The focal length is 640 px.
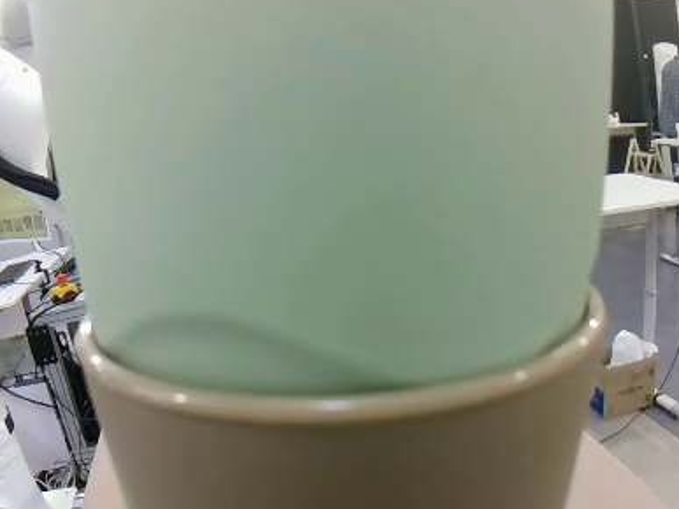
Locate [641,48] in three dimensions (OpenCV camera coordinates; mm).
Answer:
(3297, -2349, 6196)

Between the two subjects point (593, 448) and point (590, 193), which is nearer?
point (590, 193)

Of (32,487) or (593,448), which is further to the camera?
(32,487)

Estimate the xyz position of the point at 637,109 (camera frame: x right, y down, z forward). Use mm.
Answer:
(3297, -1686, 6400)

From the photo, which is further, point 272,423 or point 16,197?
point 16,197

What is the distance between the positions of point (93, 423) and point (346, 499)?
8.691 feet

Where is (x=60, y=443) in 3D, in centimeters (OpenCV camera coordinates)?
(-113.8, 74.5, 230.8)

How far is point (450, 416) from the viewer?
2.50 inches

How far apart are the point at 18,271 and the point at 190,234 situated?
3002 mm

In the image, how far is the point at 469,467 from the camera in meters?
0.066

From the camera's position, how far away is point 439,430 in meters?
0.064

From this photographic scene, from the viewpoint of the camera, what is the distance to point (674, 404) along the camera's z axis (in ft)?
7.341

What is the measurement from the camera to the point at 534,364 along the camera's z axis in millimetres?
69

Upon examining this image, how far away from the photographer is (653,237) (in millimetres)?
2186

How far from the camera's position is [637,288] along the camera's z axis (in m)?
3.379

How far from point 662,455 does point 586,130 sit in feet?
7.790

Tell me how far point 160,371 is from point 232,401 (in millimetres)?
11

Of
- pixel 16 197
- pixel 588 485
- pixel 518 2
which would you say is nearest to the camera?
pixel 518 2

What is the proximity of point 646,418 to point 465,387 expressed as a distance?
2592 mm

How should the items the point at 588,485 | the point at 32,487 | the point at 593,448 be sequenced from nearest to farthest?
the point at 588,485
the point at 593,448
the point at 32,487

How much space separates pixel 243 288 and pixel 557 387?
0.124ft

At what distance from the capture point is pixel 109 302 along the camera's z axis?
2.82 inches

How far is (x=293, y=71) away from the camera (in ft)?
0.185
